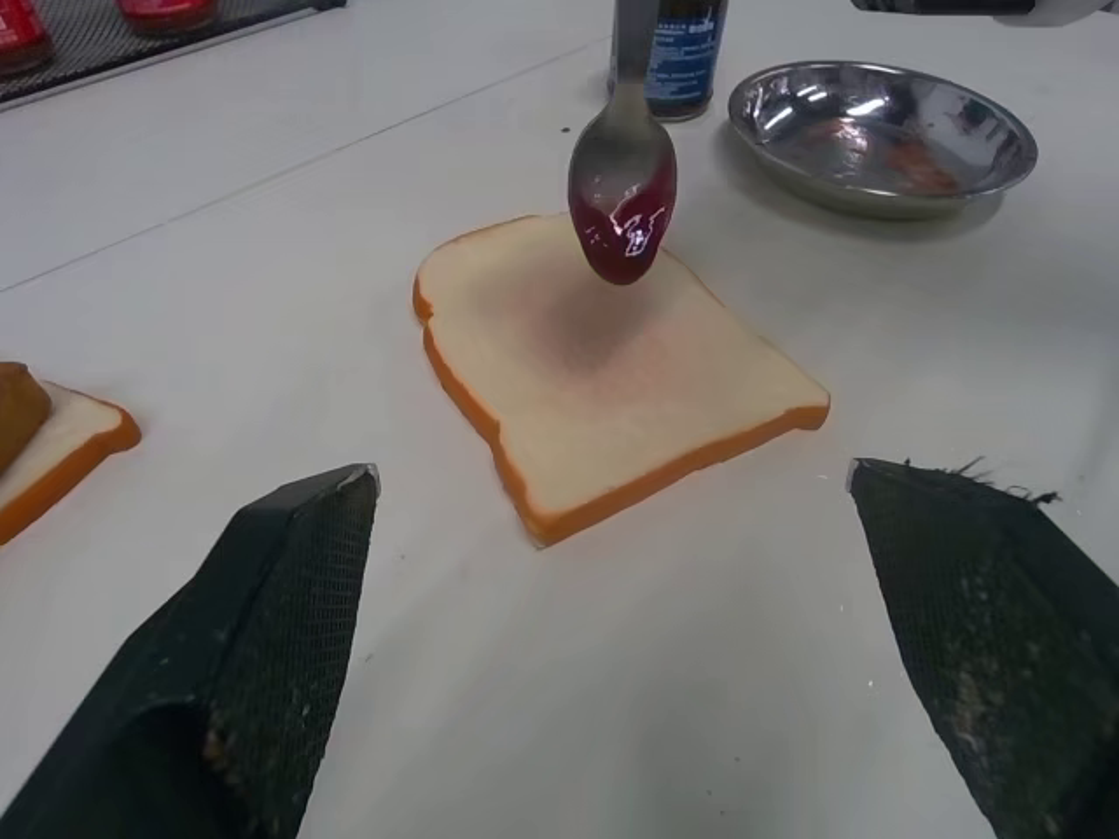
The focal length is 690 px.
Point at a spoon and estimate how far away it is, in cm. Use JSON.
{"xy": [623, 158], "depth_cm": 17.3}
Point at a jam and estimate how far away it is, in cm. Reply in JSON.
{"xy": [165, 25], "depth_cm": 41.6}
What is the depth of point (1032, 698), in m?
0.065
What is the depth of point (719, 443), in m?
0.208
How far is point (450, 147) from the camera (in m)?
0.345
